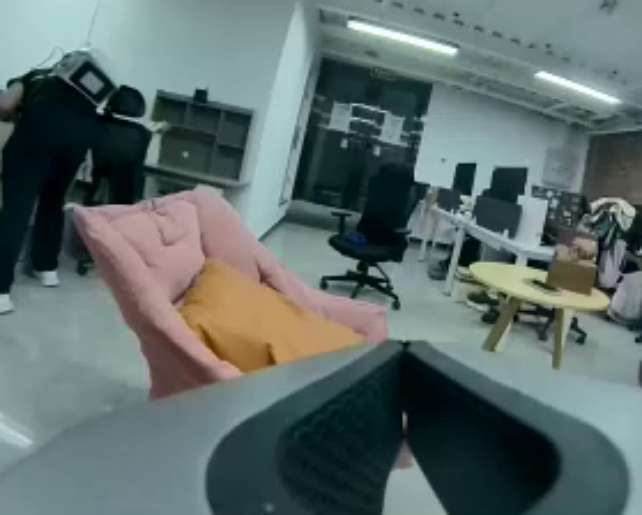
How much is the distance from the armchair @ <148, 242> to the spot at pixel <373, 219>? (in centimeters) ~220.3 centimeters
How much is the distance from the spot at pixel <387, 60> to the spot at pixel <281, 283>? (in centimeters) ~405.7 centimeters
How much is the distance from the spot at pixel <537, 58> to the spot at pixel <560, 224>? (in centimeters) ~245.6 centimeters
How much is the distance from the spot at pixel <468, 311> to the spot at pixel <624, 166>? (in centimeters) ~371.2 centimeters
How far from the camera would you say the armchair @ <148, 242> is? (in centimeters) ~67.9 centimeters
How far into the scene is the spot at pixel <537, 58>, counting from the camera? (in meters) ~2.965 meters
